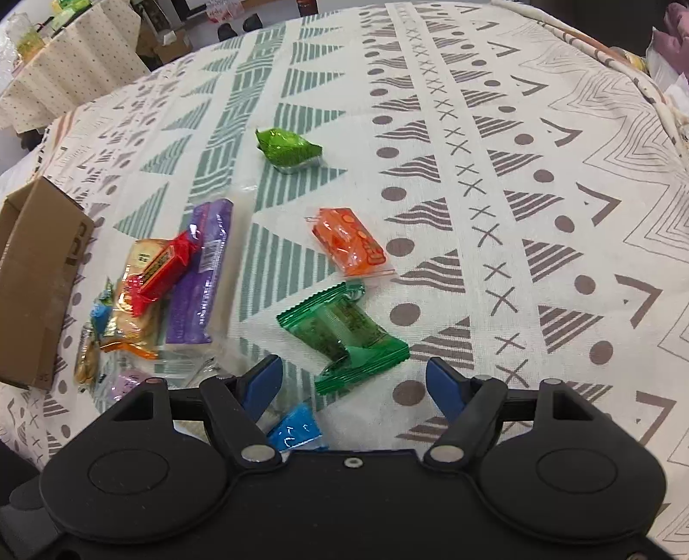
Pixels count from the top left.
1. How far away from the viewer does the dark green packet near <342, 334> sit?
The dark green packet near <342, 334> sits about 16.3 cm away.
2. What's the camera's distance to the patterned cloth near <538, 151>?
That's 22.6 cm.
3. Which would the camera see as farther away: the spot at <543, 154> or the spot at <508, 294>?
The spot at <543, 154>, I'd say.
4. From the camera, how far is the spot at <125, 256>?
The camera is 25.2 cm from the spot at <125, 256>.
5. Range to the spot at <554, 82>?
Depth: 25.8 cm.
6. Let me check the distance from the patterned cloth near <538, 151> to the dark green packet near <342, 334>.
About 22.4 cm.
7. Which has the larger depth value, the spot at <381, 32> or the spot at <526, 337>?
The spot at <381, 32>.
